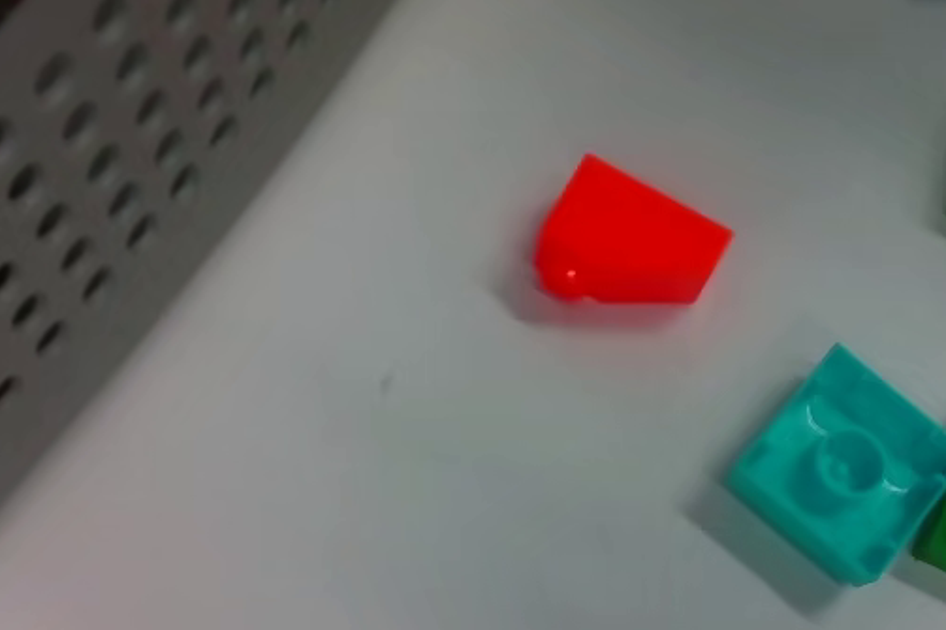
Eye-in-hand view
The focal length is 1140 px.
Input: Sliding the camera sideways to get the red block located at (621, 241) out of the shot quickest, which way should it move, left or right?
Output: Left
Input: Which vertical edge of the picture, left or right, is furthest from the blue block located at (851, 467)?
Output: Left
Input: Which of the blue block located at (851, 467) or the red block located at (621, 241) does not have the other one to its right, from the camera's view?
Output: The blue block
